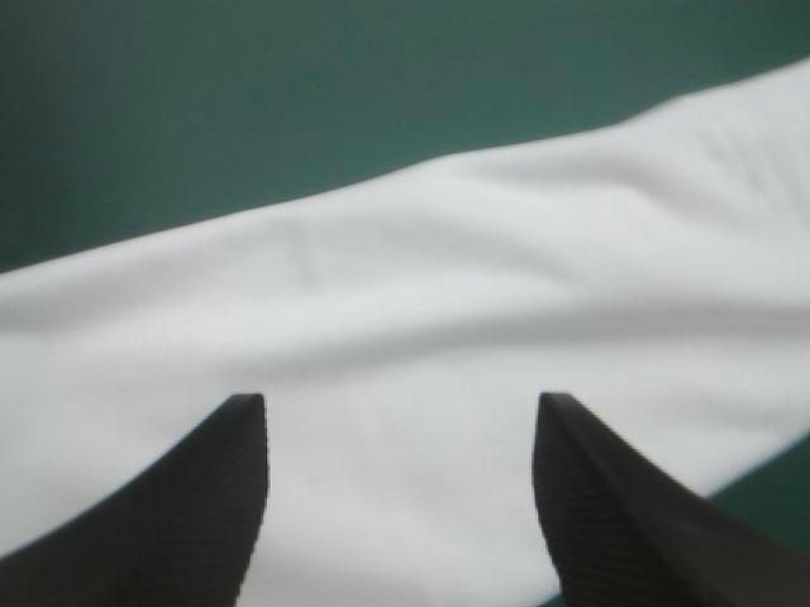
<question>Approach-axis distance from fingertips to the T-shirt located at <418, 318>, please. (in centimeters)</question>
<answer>12</answer>
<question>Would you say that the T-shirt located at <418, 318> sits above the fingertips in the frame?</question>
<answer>yes</answer>
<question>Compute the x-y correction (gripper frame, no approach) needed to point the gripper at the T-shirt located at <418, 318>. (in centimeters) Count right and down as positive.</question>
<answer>1, 3</answer>
